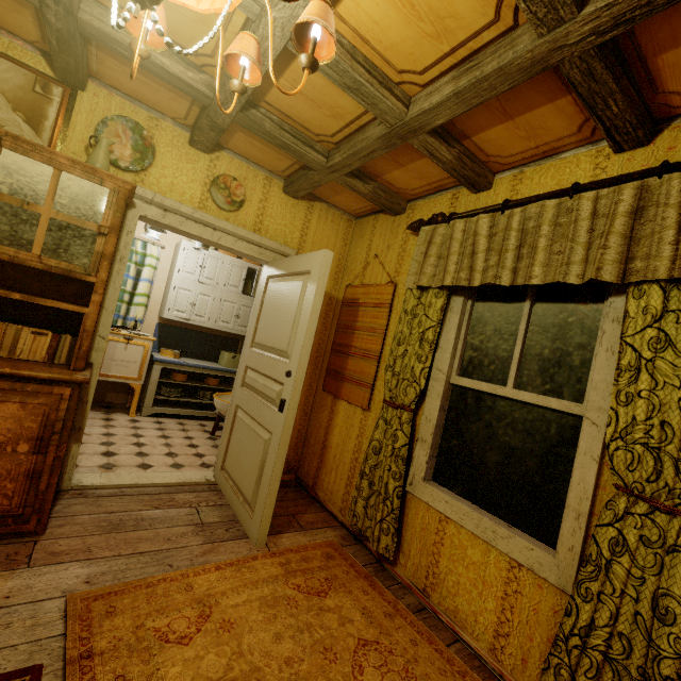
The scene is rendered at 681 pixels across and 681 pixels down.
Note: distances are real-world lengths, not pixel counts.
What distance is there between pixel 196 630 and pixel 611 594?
6.00ft

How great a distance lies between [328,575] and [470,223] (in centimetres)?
251

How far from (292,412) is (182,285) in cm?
332

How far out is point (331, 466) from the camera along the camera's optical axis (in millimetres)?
3203

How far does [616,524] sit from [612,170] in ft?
5.72

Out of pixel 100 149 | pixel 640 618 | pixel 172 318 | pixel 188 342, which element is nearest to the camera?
pixel 640 618

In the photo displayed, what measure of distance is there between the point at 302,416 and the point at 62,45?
3.24m

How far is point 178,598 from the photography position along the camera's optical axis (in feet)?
5.79

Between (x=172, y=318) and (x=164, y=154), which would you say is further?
(x=172, y=318)

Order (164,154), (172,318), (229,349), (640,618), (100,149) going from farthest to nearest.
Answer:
(229,349), (172,318), (164,154), (100,149), (640,618)

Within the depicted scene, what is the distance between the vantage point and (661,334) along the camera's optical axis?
1.43 m

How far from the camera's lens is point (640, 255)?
1.52 metres

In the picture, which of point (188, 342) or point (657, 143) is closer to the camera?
point (657, 143)

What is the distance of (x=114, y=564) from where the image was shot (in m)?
1.91

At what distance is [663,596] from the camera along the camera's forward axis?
4.20ft

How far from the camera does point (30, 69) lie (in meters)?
2.18

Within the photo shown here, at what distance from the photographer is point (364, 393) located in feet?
9.84

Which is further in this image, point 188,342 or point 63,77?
point 188,342

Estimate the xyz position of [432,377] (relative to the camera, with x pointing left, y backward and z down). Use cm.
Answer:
(-66, -245, 26)

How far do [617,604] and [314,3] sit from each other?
2.46 metres

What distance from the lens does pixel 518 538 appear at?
1.81 metres

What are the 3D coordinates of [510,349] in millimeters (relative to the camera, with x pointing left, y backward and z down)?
(-1076, -2158, 57)

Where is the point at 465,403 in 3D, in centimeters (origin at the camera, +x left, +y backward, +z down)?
(-86, -233, 43)
